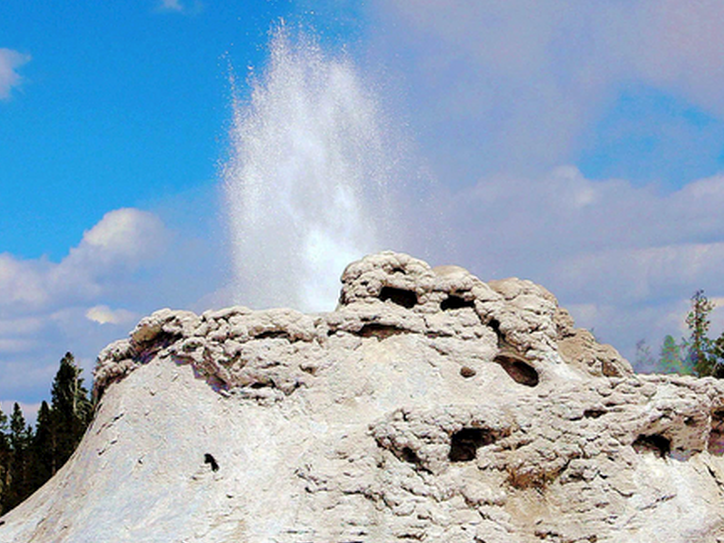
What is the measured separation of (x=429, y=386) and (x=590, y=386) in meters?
2.11

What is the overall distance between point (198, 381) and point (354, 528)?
346cm

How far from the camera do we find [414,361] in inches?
742

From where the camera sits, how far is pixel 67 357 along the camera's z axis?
2809 inches

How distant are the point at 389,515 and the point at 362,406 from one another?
6.89ft

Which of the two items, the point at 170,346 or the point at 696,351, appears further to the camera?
the point at 696,351

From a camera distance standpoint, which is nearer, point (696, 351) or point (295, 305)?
point (295, 305)

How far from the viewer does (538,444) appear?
663 inches

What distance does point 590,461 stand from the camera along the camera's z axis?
16.7 m

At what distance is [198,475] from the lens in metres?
17.7

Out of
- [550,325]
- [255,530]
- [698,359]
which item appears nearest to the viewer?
[255,530]

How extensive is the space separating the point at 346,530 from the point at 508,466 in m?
2.09

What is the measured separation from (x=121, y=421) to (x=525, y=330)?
18.6ft

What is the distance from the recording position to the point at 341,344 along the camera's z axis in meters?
18.8

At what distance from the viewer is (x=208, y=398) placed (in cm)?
1850

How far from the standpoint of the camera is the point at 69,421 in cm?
6336

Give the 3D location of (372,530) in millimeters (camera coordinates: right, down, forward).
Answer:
(115, 3010, 16431)

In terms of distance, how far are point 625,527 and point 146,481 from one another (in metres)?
6.01

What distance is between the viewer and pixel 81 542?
17569 millimetres

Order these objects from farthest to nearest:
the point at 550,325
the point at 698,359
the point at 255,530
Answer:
the point at 698,359
the point at 550,325
the point at 255,530

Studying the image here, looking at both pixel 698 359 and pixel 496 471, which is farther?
pixel 698 359

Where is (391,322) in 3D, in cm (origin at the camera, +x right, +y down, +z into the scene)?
(39, 70, 1905)

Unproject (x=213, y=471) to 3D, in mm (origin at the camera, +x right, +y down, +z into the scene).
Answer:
(-1884, 2536, 17713)
